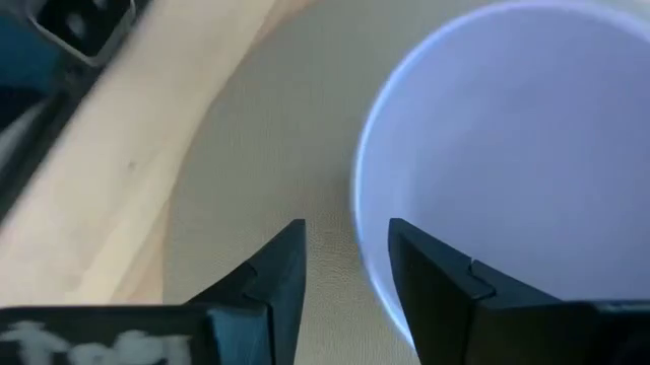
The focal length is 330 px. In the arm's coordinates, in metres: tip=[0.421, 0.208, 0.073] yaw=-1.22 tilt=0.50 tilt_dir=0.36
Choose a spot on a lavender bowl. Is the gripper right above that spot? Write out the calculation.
Lavender bowl: at (508, 152)
Where the gripper would land: (342, 232)
Offset right in the picture ≈ 0.087 m
Offset up in the picture ≈ 0.043 m
Picture right, in the arm's axes = (cos(yaw), sin(yaw)) = (cos(-1.22), sin(-1.22)) = (0.344, -0.939)
Picture up, in the arm's axes = (-sin(yaw), cos(yaw)) = (0.939, 0.344)
Move = offset right · picture right + offset up · picture up = 0.087 · (0.344, -0.939) + 0.043 · (0.939, 0.344) = (0.070, -0.067) m
Goal = tip + move = (0.421, 0.208) + (0.070, -0.067) = (0.491, 0.141) m
Distance to move = √(0.070² + (-0.067)²) = 0.097 m
Lined up (within 0.02 m)? 0.097 ≥ 0.02, so no
